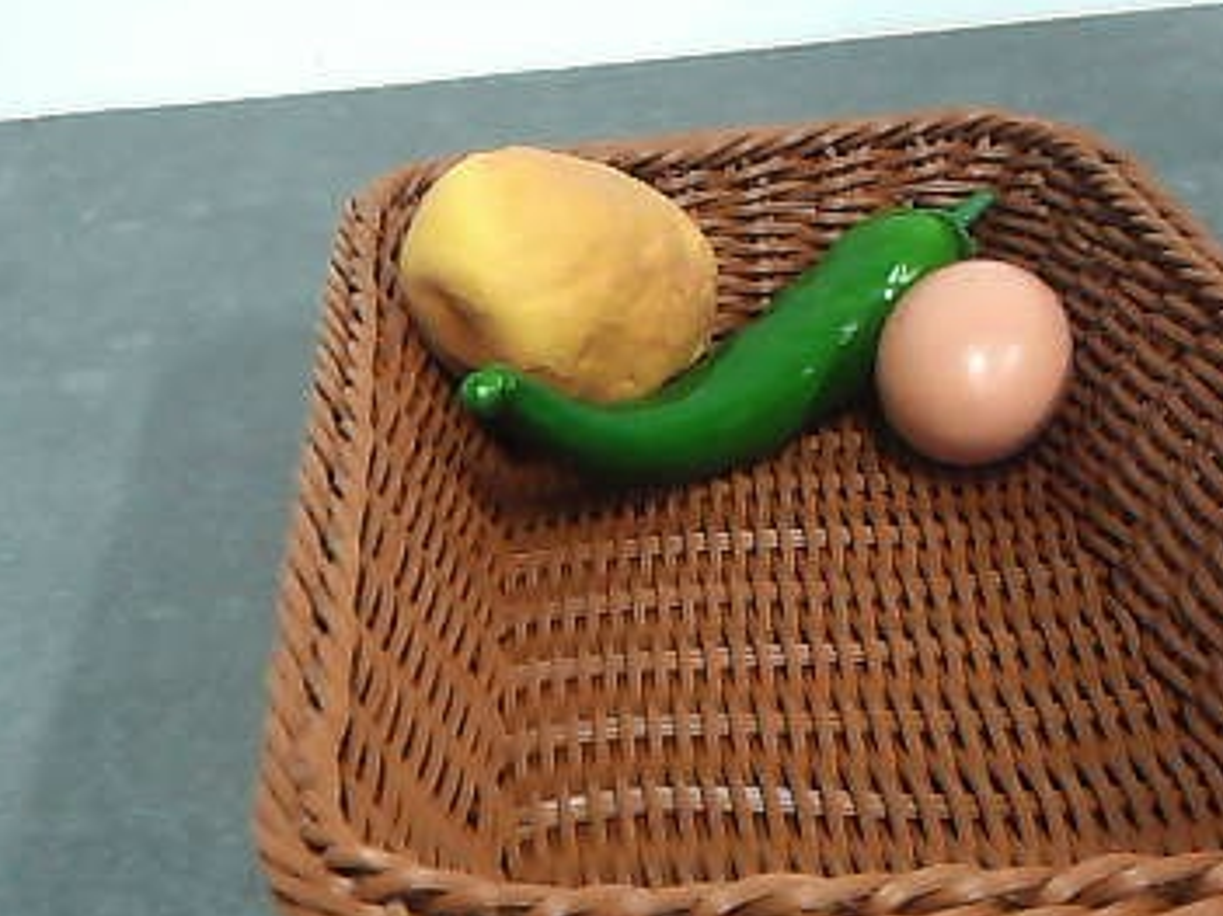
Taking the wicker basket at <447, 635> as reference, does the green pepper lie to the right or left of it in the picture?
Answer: right
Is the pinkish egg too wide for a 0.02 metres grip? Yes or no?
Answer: yes
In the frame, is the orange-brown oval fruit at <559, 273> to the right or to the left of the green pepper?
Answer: left
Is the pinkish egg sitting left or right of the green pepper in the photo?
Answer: right
